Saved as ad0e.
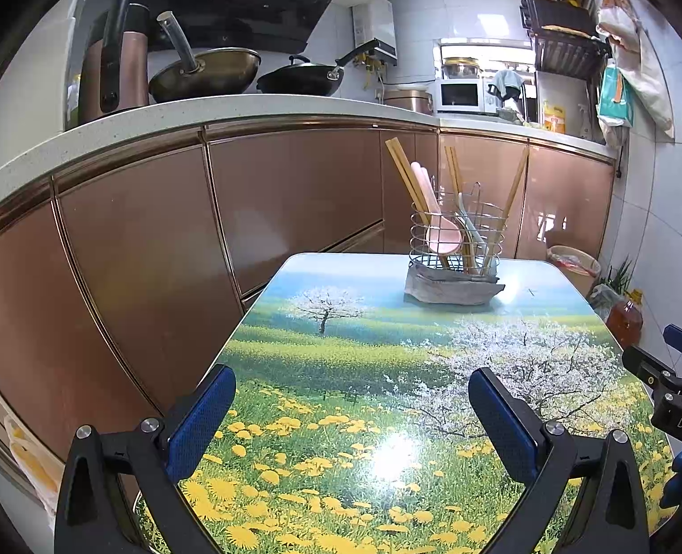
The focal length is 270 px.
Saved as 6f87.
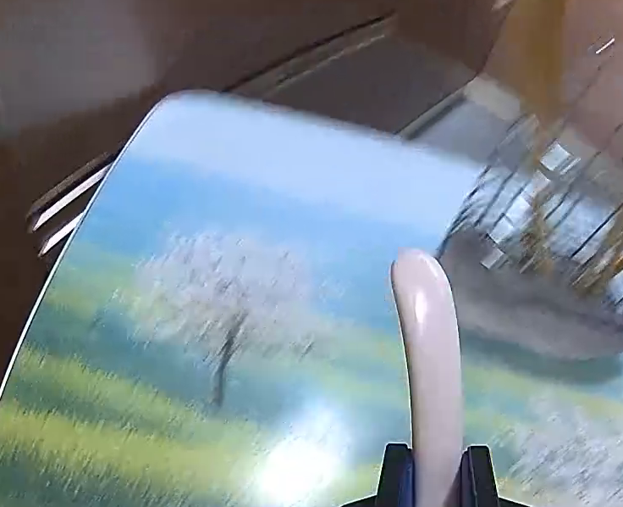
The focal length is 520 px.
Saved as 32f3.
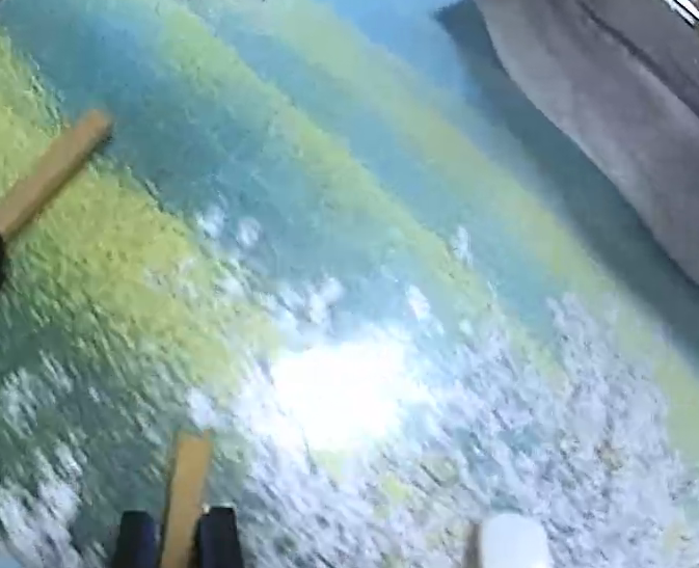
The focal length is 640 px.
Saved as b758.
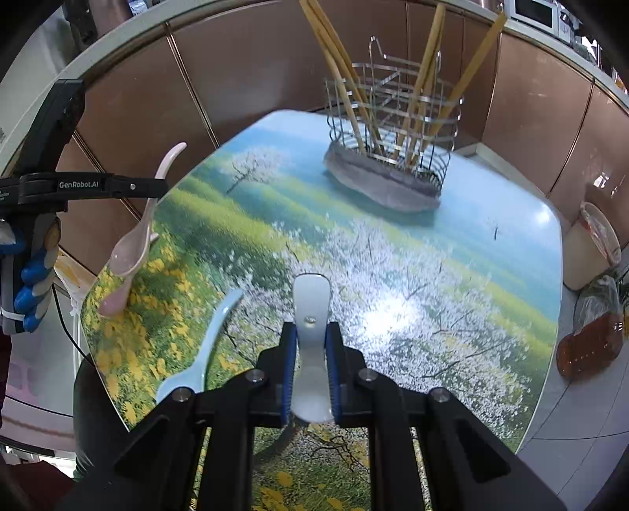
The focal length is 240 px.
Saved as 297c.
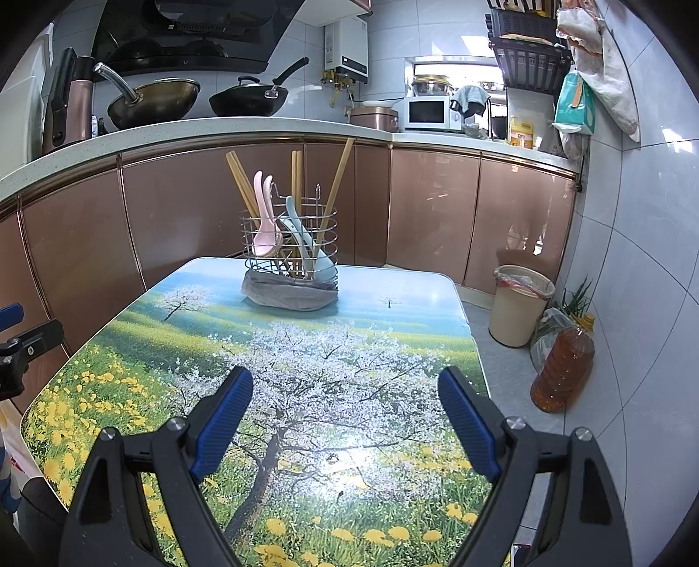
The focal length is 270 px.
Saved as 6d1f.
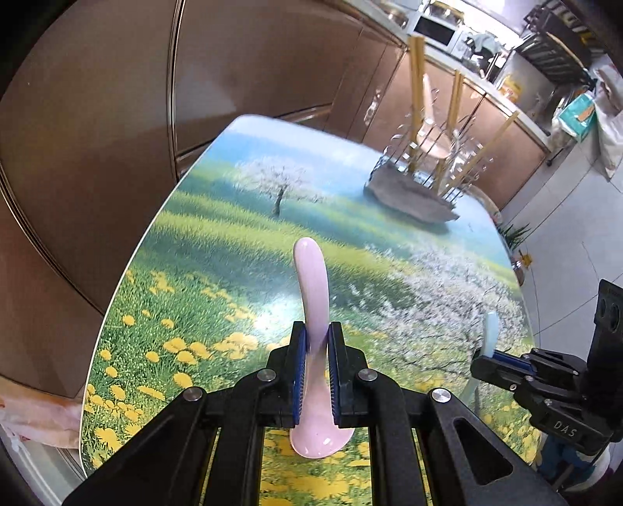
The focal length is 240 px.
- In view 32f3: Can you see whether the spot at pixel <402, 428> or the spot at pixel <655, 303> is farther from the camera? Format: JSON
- {"answer": "spot at pixel <655, 303>"}
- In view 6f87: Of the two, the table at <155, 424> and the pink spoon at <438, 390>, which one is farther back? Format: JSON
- {"answer": "table"}
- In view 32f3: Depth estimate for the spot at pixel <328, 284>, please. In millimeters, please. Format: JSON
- {"answer_mm": 148}
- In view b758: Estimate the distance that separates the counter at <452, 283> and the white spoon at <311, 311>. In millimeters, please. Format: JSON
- {"answer_mm": 166}
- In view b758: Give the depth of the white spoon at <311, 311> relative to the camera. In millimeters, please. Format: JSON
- {"answer_mm": 122}
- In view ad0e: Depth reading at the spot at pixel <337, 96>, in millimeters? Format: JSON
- {"answer_mm": 1332}
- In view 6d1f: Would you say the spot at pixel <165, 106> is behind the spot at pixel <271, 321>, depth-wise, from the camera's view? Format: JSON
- {"answer": true}
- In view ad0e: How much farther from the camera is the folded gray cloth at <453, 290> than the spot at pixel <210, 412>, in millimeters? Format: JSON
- {"answer_mm": 294}
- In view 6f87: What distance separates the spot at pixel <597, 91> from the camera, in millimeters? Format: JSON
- {"answer_mm": 1104}
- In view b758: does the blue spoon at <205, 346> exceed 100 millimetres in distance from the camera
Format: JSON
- {"answer": true}
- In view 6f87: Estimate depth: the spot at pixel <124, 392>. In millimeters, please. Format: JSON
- {"answer_mm": 269}
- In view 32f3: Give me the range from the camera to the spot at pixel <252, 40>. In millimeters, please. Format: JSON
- {"answer_mm": 171}
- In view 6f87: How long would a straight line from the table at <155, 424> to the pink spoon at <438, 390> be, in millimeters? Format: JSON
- {"answer_mm": 198}
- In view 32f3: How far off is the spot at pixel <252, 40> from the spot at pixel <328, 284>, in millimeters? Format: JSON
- {"answer_mm": 76}
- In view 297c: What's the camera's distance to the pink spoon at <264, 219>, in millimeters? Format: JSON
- {"answer_mm": 379}
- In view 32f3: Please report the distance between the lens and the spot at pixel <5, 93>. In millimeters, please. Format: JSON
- {"answer_mm": 151}
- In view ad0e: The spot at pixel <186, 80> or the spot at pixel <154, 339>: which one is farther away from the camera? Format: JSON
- {"answer": "spot at pixel <186, 80>"}
